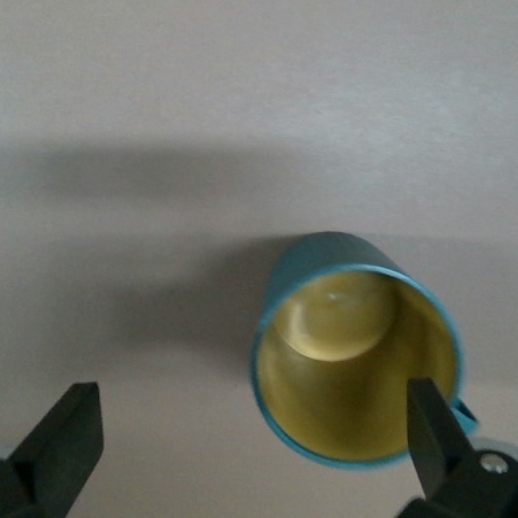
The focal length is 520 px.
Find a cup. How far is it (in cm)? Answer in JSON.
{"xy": [350, 326], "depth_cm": 28.9}
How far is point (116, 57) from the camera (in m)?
0.27
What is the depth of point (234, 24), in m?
0.27
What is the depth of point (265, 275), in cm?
28.7
